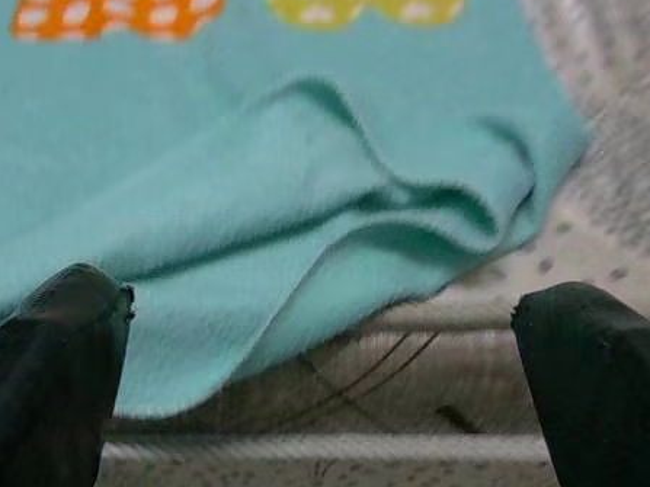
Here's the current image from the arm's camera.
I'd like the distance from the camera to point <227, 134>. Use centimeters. 29.0 cm
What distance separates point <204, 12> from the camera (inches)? 14.2 in
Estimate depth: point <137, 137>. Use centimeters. 29.5 cm
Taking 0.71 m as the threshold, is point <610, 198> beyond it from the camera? no
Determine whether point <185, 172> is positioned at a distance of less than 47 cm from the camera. yes
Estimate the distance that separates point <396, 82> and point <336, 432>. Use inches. 7.5 in
